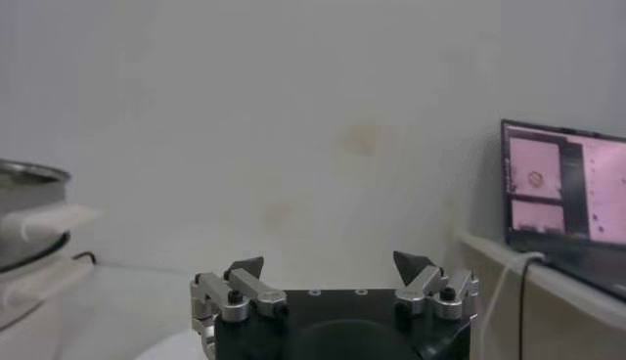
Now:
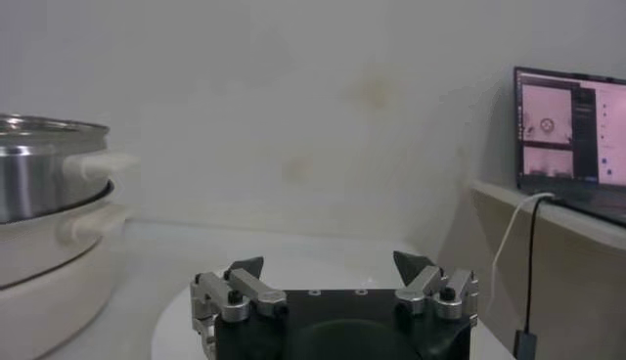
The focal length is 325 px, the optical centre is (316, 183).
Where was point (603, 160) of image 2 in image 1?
[594, 217]
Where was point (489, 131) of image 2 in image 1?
[477, 182]
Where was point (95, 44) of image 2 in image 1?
[79, 83]
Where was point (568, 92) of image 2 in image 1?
[556, 146]
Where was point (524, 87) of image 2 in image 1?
[512, 140]
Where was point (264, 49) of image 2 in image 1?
[250, 94]
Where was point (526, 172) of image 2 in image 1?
[515, 227]
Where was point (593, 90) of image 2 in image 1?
[580, 145]
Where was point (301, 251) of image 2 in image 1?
hidden
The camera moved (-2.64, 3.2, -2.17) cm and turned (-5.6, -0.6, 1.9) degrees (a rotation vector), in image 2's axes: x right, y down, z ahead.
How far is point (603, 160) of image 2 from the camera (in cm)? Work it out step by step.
Match in image 1: (594, 217)
Lens distortion: small
Without the rotation = (594, 217) rotated by (5.6, 0.6, -1.9) degrees = (599, 176)
Shift in y = 176 - 160 = 16 px
Pixels from centre = 176 - 183 = -7 px
Depth = (focal length * move down - pixels from centre * move ahead) / shift = (325 * 3.2 - (-7) * (-2.17)) / 16 = (1040 - 15.19) / 16 = 1024.81 / 16 = 64.1 cm
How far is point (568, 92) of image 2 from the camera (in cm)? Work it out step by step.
Match in image 1: (556, 146)
Lens distortion: small
Without the rotation = (556, 146) rotated by (5.6, 0.6, -1.9) degrees = (564, 105)
Shift in y = 105 - 92 = 13 px
Pixels from centre = 105 - 183 = -78 px
Depth = (focal length * move down - pixels from centre * move ahead) / shift = (325 * 3.2 - (-78) * (-2.17)) / 13 = (1040 - 169.26) / 13 = 870.74 / 13 = 67.0 cm
